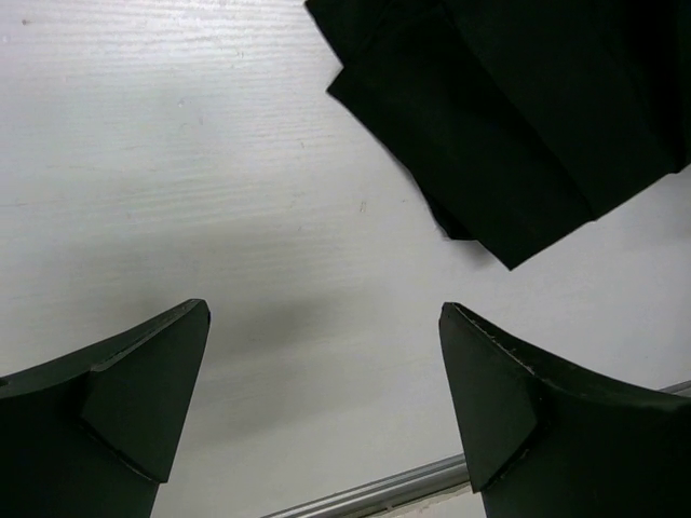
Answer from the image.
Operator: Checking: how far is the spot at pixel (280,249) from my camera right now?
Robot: Close to 232 millimetres.
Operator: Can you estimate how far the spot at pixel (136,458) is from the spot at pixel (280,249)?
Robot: Estimated: 144 millimetres.
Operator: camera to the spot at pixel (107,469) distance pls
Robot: 87 millimetres, roughly.
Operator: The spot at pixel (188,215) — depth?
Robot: 211 millimetres or so.
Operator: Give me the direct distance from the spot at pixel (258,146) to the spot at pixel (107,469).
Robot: I get 161 millimetres.
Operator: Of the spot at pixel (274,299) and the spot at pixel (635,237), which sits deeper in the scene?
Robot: That would be the spot at pixel (635,237).
